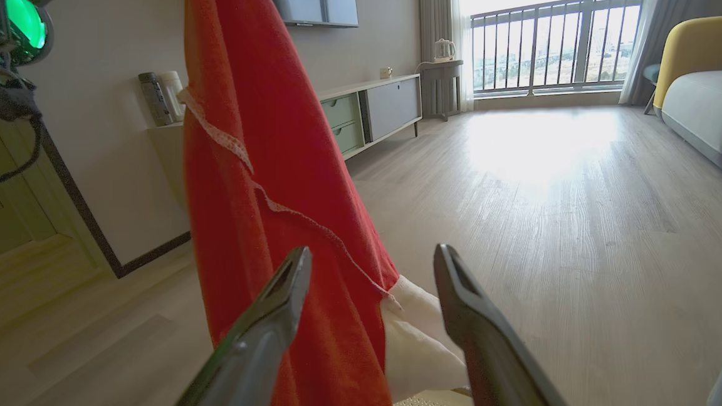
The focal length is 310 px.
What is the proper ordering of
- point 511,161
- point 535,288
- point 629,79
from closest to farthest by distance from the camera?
point 535,288, point 511,161, point 629,79

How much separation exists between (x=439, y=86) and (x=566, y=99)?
1.212 meters

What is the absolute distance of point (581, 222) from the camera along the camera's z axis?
3.537 ft

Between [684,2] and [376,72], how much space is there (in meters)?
2.407

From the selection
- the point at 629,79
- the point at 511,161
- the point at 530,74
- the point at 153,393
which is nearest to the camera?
the point at 153,393

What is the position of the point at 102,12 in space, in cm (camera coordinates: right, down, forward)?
(-91.5, -67.4, 107.4)

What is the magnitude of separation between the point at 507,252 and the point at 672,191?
31.73 inches

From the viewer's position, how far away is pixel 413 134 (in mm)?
2692

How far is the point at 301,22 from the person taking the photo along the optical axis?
1.699m

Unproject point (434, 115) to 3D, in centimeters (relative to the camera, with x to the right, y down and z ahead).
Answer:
(76.2, -91.0, 320.2)

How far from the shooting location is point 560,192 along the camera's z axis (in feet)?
4.289

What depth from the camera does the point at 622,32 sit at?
2601mm

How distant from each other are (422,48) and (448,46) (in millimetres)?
361

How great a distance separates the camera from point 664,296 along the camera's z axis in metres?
0.722

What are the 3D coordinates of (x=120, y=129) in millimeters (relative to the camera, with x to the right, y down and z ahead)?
(-910, -279, 1171)

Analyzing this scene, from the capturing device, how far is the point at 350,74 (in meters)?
2.185

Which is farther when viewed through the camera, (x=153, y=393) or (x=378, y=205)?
(x=378, y=205)

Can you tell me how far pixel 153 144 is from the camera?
1282 millimetres

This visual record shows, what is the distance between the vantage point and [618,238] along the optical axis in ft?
3.141

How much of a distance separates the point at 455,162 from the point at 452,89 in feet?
5.120

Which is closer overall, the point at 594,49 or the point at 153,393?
the point at 153,393

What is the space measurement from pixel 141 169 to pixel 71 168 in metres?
0.223

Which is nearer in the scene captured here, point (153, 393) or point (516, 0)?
point (153, 393)
